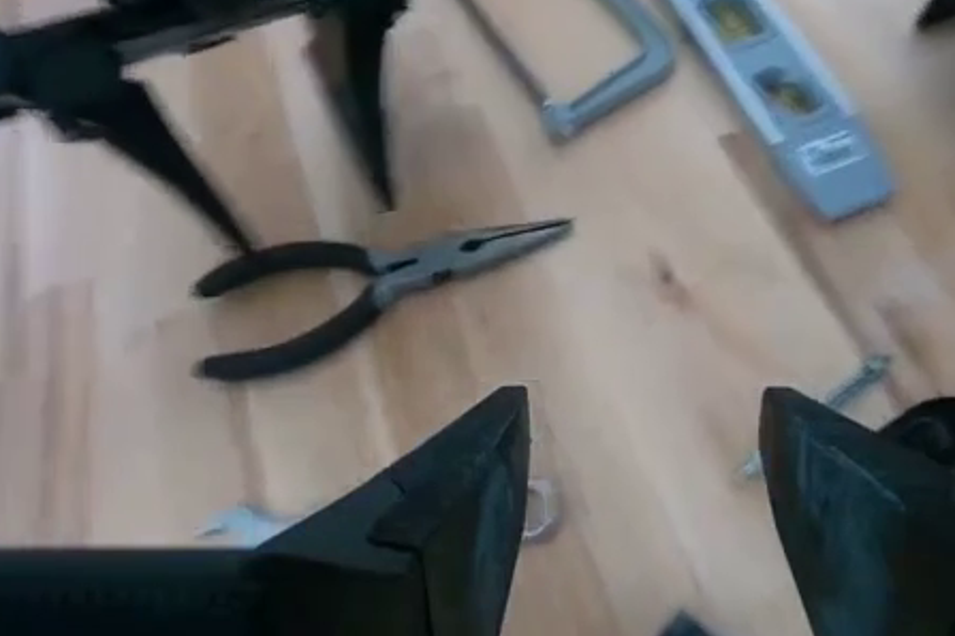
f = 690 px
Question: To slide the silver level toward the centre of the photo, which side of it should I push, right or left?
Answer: right

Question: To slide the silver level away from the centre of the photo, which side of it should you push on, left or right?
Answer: left

